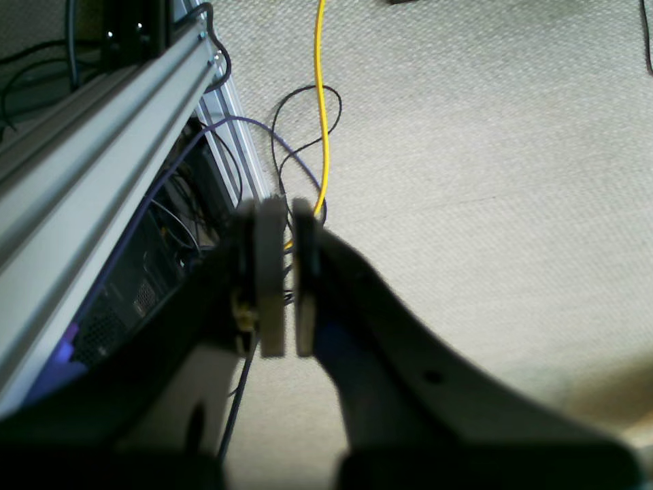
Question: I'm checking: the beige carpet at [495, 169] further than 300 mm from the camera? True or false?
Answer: True

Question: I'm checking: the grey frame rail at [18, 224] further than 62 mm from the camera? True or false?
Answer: True

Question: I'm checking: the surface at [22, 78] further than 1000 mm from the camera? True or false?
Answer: False

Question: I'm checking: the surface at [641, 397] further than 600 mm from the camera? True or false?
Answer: True

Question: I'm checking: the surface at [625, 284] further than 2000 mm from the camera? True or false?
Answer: False

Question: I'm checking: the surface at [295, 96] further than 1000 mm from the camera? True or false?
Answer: False

